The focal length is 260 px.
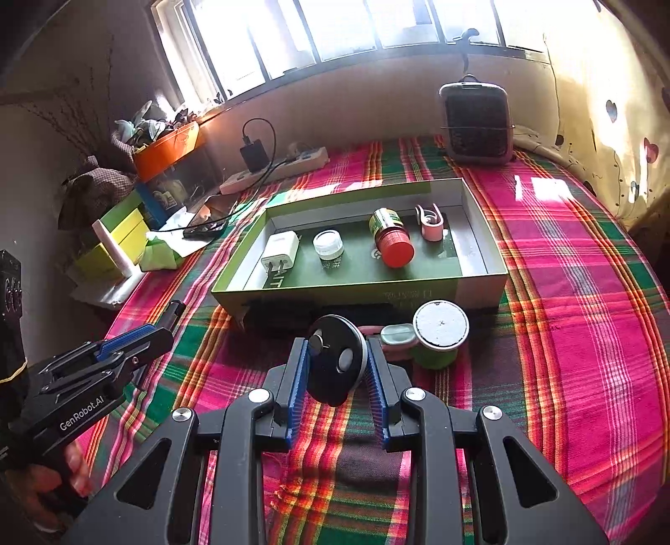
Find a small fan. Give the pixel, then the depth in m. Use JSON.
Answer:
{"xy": [477, 122], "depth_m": 0.285}

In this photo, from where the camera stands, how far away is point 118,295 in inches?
15.47

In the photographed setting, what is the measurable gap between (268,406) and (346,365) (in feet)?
0.135

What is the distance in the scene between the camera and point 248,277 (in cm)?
27.4

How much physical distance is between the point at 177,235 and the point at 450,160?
47.5 centimetres

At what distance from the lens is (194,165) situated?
23.40 inches

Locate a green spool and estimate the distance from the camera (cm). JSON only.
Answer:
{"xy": [439, 336], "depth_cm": 13.4}

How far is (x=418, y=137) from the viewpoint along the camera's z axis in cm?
48.6

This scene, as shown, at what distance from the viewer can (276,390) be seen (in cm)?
8.2

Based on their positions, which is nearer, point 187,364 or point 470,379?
point 470,379

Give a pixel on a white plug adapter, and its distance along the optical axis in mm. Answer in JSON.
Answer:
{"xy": [280, 250], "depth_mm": 260}

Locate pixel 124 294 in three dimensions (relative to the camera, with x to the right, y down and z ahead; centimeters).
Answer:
(-40.8, 2.6, 38.3)

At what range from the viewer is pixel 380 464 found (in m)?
0.117

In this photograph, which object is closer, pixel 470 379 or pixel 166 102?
pixel 470 379

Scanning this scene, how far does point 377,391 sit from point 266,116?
66.9 cm

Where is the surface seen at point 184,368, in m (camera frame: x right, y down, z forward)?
(-0.145, 0.085, 0.211)

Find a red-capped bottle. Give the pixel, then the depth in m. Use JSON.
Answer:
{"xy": [391, 239], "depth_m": 0.208}

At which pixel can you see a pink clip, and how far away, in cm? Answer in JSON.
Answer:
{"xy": [431, 224], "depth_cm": 23.7}

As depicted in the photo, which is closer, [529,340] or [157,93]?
[529,340]

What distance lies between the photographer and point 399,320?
178mm

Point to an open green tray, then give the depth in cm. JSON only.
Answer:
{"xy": [481, 285], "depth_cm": 15.4}

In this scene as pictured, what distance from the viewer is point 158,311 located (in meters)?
0.296

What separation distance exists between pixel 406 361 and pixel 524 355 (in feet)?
0.278
